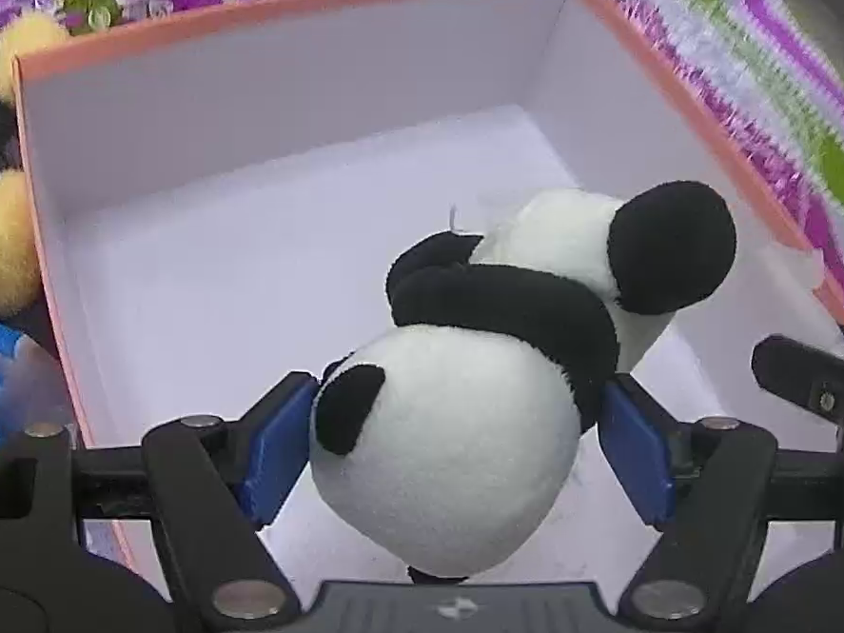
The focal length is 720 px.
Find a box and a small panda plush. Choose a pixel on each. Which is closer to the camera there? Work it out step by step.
Box: pixel (232, 171), depth ≈ 38.8 cm
Small panda plush: pixel (449, 429), depth ≈ 12.6 cm
Comparison: 12.6 < 38.8
Answer: small panda plush
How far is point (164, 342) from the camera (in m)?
0.324
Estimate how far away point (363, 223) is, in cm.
39.6
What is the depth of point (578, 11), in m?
0.399
